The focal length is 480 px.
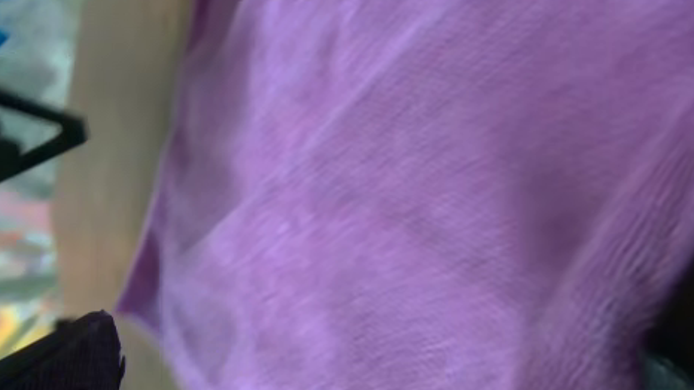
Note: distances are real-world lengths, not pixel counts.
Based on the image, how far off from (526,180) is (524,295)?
1.01 inches

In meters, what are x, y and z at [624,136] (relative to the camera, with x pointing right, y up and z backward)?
(0.054, 0.011, -0.093)

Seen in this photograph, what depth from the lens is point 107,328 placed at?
3.67 inches

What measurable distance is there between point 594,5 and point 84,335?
11.8 cm

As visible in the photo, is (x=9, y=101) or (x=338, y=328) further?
(x=9, y=101)

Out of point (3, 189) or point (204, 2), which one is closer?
point (204, 2)

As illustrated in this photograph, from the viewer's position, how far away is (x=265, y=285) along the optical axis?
0.20 m

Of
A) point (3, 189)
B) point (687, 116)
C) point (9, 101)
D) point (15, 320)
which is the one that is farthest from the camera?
point (15, 320)

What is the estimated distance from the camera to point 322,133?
0.578ft

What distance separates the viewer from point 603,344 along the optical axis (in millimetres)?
90

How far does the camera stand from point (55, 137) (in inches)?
10.44

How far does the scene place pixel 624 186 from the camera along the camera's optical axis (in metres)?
0.09

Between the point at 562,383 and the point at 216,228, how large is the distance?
0.18m

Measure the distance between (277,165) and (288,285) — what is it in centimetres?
4.9

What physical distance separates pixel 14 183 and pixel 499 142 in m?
1.24

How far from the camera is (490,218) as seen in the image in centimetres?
11.8

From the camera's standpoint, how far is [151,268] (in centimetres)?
31.5

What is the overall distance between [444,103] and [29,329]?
59.88 inches

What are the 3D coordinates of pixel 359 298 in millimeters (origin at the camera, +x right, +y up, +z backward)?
(4, -32, -154)

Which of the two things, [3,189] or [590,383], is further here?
[3,189]

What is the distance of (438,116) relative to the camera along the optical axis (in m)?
0.13

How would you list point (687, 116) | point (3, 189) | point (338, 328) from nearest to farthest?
point (687, 116) → point (338, 328) → point (3, 189)

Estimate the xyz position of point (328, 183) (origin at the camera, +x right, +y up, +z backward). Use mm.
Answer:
(-7, 4, -171)
